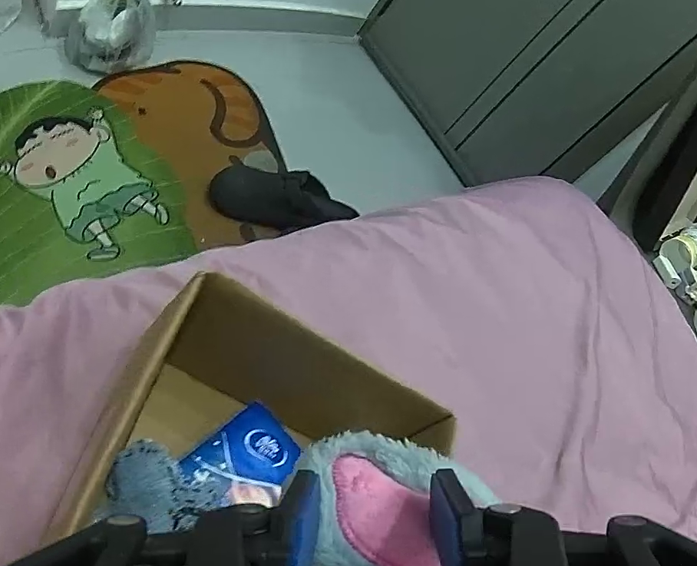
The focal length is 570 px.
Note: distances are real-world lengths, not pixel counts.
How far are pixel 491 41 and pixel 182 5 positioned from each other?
0.72m

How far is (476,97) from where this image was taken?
134.7 cm

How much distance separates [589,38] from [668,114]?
21.23 inches

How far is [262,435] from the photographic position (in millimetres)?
294

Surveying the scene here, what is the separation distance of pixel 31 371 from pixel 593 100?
3.928ft

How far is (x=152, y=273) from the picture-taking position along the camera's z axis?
344 mm

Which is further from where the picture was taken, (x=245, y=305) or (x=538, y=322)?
(x=538, y=322)

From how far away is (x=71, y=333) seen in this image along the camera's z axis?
0.29 metres

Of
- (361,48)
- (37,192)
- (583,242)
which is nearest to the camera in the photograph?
(583,242)

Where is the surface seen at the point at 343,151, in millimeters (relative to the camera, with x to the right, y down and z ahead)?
(-13, -294, 1257)

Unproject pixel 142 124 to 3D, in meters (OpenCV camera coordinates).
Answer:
(-0.385, -0.304, 0.998)

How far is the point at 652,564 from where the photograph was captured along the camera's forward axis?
71 millimetres

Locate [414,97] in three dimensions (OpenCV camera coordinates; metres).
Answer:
(0.173, -0.504, 1.483)

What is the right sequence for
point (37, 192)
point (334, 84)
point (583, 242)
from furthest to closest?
1. point (334, 84)
2. point (37, 192)
3. point (583, 242)

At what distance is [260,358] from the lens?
290 mm

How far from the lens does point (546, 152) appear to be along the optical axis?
4.089ft

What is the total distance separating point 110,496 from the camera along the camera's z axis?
9.79 inches

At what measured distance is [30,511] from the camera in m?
0.23

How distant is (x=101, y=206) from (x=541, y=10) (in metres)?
1.02

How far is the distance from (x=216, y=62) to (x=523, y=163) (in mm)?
744

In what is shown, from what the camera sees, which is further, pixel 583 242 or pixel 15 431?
pixel 583 242

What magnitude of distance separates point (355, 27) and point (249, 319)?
1465mm

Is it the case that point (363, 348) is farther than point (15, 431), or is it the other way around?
point (363, 348)
